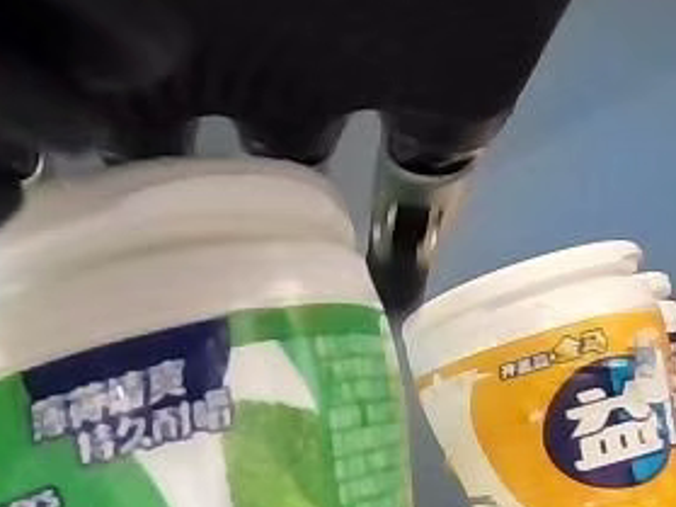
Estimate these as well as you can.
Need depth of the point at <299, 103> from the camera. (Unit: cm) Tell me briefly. The point at <299, 103> is at a depth of 7.8 centimeters.
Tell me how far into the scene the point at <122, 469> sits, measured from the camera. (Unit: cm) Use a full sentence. The distance from the camera to the point at <122, 469> is 6.0 centimeters.
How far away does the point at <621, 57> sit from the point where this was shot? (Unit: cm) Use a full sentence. The camera sees the point at <621, 57> at a depth of 30.0 centimeters.
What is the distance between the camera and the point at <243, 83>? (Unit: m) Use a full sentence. The range from the camera to the point at <243, 83> is 0.073 meters.
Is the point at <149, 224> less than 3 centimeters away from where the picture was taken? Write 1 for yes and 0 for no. 0
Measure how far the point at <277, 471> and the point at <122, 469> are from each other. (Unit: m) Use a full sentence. Between the point at <277, 471> and the point at <122, 469>, the distance is 0.013 meters.
